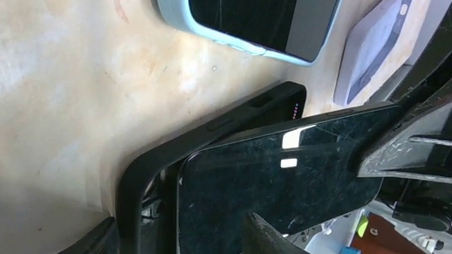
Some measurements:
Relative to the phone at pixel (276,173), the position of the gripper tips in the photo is lower.
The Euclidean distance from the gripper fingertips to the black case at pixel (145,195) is 1.8 cm.
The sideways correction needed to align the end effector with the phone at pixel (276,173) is 4.9 cm right.
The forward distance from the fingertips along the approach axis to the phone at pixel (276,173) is 4.4 cm.
